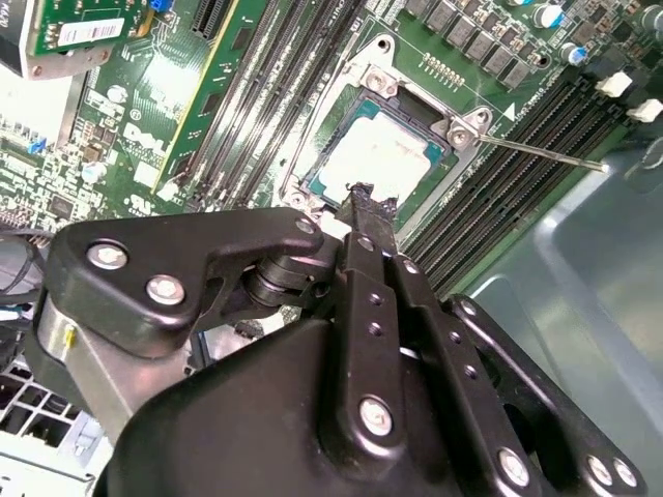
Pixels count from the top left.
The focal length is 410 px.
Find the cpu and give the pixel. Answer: x=378, y=155
